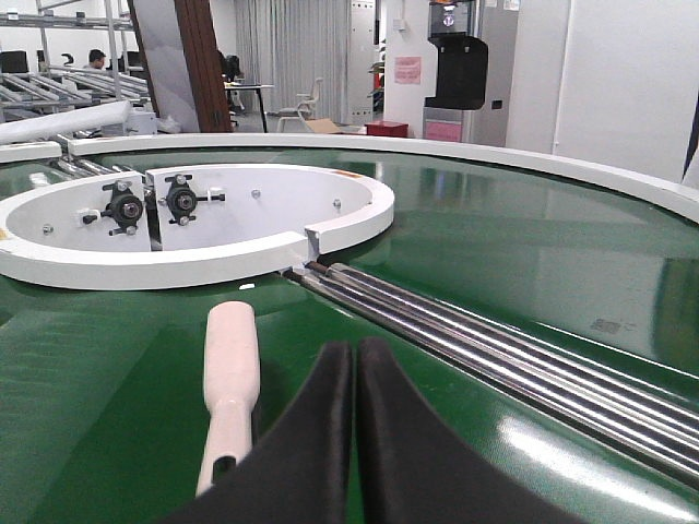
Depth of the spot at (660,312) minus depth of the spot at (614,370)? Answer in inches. 4.2 inches.
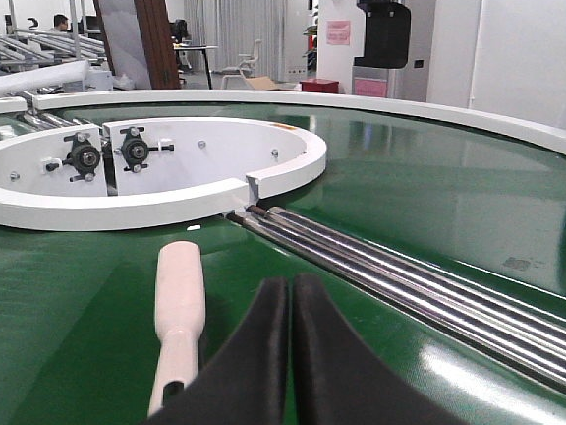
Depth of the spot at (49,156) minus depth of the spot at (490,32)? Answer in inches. -88.4 inches.
